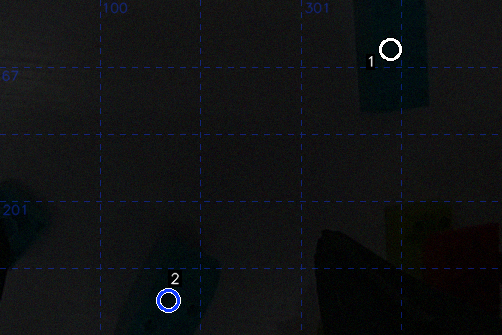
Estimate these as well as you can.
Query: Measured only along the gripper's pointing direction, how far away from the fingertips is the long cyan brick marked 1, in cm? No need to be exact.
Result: 16
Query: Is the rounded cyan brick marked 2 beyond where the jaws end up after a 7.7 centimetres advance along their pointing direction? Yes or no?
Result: No
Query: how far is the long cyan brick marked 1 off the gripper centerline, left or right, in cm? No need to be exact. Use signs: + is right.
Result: +12
